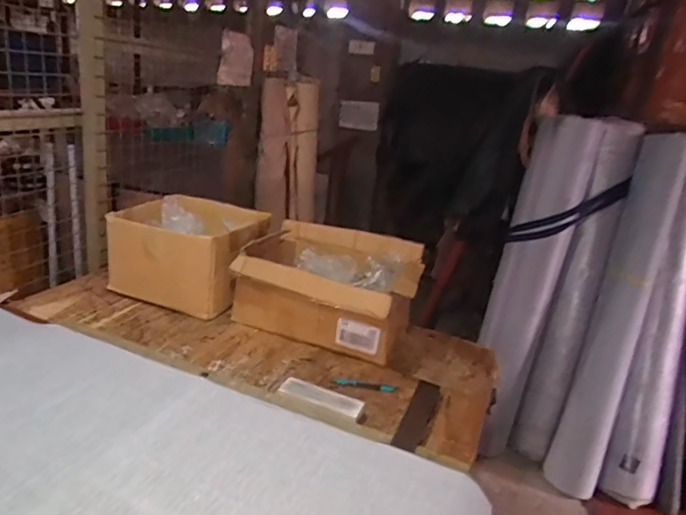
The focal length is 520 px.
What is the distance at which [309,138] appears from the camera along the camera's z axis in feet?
9.261

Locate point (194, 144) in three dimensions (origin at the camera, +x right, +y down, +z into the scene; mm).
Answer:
(-588, -449, 2015)

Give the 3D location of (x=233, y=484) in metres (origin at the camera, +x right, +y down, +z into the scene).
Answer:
(-0.177, 0.368, 0.829)

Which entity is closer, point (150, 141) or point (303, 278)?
point (303, 278)

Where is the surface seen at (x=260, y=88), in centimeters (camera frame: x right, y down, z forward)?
(-41.4, -83.7, 255.0)

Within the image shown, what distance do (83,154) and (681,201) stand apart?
2011 mm

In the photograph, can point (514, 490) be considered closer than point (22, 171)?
No

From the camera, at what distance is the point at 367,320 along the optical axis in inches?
48.71

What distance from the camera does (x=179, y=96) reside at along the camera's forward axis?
2604 mm

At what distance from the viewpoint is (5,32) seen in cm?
129.5

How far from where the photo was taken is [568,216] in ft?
6.419

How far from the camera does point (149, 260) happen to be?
1.382m

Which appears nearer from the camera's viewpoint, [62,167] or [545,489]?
[62,167]

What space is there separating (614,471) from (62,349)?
6.644 feet

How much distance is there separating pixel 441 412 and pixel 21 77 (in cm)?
140.1

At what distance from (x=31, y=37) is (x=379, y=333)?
4.007 ft

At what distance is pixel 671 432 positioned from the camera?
208.9cm

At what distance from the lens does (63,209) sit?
1683 millimetres

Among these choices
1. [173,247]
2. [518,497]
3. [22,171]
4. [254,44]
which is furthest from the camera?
[254,44]

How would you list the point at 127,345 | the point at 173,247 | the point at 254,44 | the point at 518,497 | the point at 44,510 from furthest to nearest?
the point at 254,44 → the point at 518,497 → the point at 173,247 → the point at 127,345 → the point at 44,510

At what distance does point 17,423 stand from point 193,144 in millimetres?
1352

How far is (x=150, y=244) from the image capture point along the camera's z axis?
1.365 metres

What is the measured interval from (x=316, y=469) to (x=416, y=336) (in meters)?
0.681
